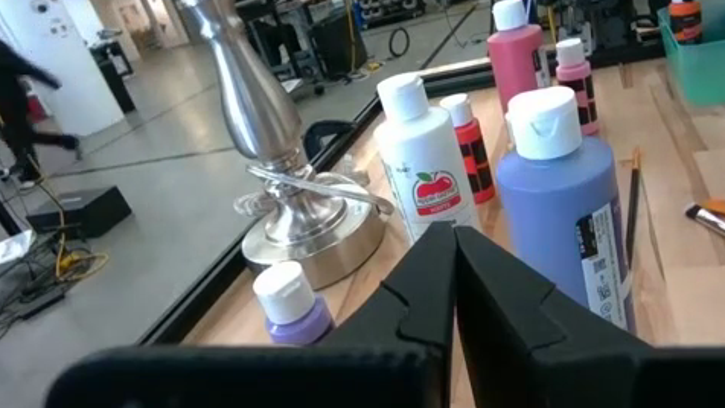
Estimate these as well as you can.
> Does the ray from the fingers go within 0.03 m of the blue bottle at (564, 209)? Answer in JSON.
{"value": false}
